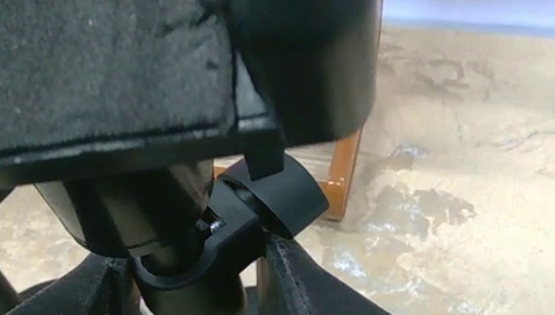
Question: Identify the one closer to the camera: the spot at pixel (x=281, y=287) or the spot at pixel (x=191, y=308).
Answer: spot at pixel (x=281, y=287)

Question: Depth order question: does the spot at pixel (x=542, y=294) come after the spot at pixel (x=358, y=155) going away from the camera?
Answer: No.

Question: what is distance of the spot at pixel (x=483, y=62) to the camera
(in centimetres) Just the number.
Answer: 47.3

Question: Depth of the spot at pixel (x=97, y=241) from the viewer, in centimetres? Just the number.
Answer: 9.1

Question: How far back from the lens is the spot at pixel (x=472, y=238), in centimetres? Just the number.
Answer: 36.6

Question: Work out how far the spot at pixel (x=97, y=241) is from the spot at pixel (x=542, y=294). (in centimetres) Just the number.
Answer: 31.1

